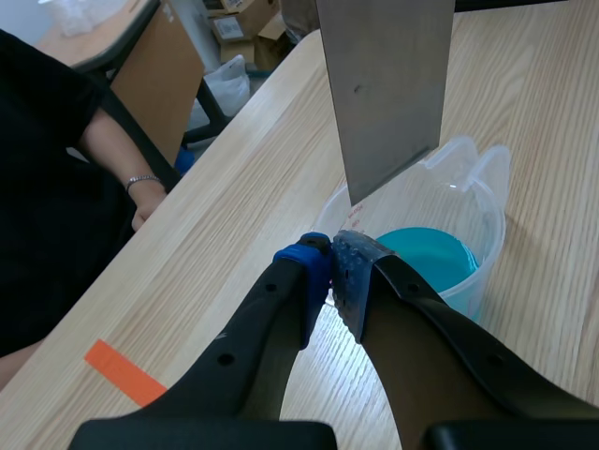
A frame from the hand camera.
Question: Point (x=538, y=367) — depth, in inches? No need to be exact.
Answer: 8 in

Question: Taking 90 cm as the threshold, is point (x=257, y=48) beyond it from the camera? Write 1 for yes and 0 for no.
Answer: 1

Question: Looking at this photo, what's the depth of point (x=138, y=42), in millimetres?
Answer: 1096 mm

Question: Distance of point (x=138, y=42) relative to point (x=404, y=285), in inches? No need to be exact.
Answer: 50 in

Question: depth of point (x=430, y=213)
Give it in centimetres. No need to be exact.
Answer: 23 cm

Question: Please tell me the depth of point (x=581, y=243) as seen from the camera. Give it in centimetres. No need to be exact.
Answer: 24 cm

